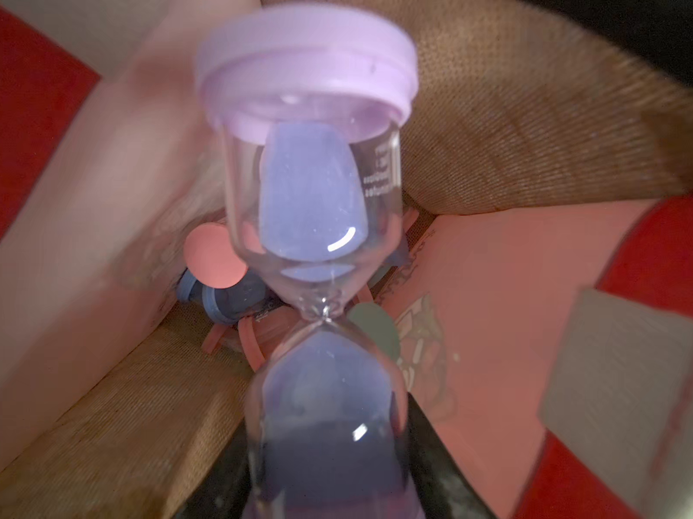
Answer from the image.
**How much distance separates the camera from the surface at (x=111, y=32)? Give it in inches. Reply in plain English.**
2.5 in, roughly.

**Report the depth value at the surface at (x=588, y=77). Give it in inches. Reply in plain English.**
Somewhere near 2.9 in.

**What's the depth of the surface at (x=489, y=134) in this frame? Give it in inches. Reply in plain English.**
Estimated at 4.3 in.

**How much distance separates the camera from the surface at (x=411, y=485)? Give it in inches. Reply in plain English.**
Somewhere near 3.0 in.

